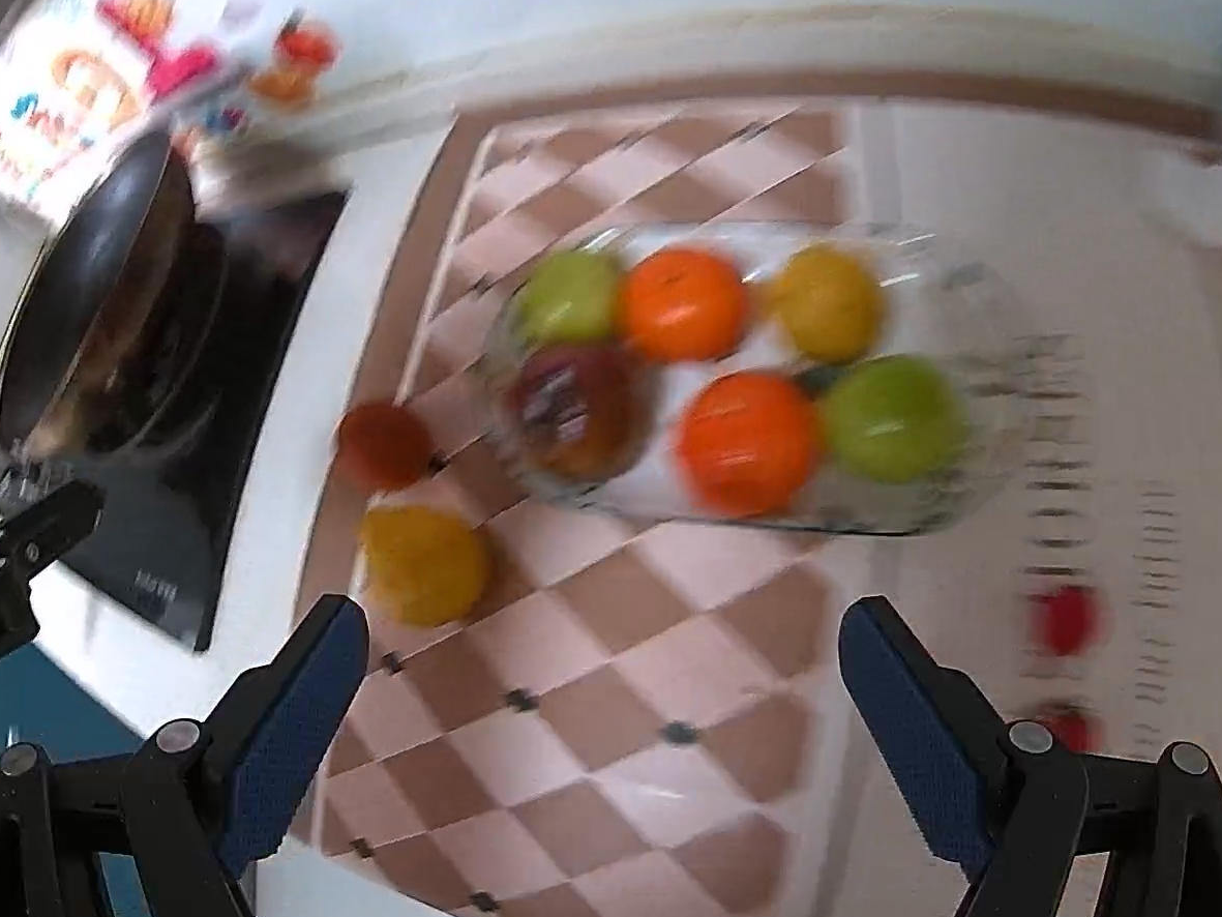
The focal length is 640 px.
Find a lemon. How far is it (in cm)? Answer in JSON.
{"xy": [424, 557], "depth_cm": 28.4}
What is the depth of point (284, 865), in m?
1.085
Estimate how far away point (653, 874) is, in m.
0.248
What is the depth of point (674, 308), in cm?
28.8
